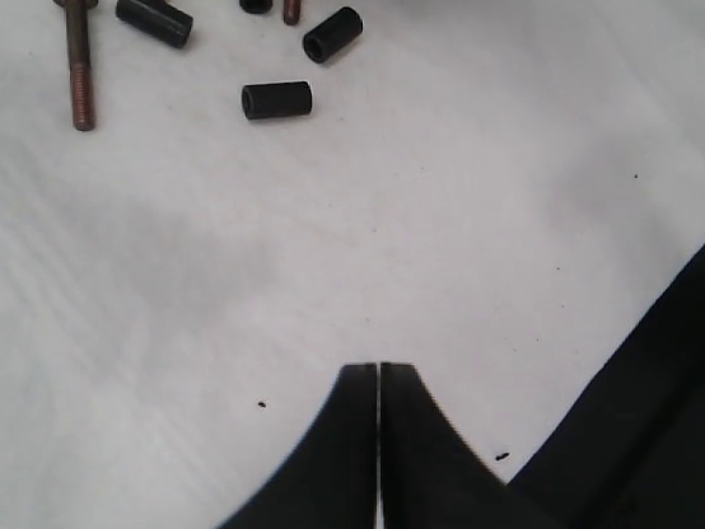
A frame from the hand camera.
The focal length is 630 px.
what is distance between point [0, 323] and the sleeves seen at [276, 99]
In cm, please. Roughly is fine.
Just about 16 cm.

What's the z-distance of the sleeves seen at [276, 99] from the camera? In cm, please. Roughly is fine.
It's 33 cm away.

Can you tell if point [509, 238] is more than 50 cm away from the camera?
Nope.

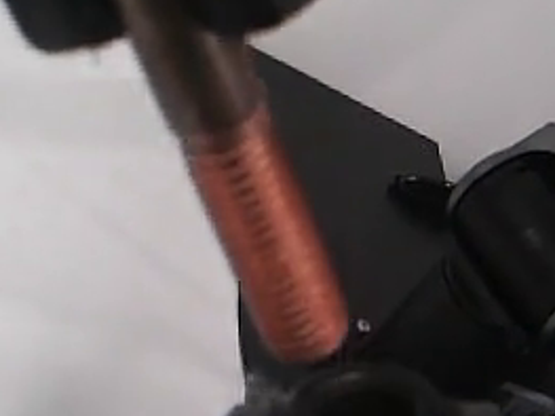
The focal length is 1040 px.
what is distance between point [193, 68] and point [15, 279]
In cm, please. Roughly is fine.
Just about 37 cm.

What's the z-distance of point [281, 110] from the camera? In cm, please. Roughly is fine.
It's 73 cm away.

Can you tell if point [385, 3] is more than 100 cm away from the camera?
Nope.

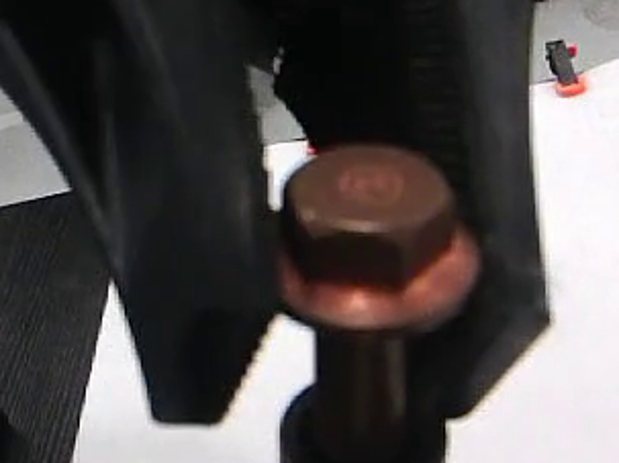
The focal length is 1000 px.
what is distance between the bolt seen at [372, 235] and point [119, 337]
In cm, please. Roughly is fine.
Just about 50 cm.

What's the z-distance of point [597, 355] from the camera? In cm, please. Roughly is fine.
It's 45 cm away.

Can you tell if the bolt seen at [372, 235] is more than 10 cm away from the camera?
Nope.

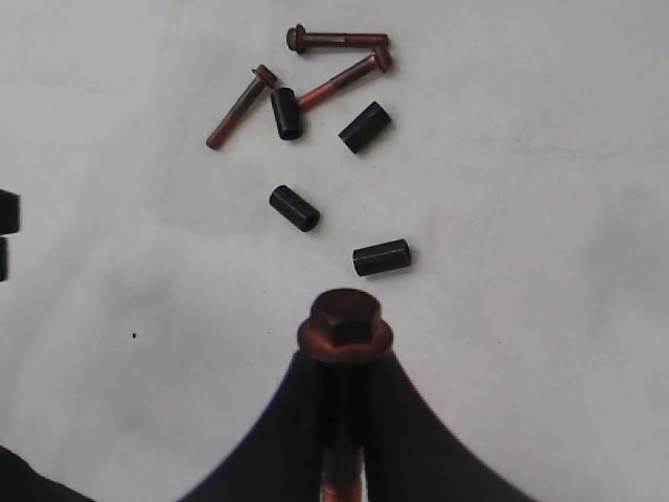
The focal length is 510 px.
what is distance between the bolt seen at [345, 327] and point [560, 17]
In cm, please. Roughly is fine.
Just about 30 cm.

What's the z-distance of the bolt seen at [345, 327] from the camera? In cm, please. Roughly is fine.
It's 9 cm away.

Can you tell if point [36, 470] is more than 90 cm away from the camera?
Nope.

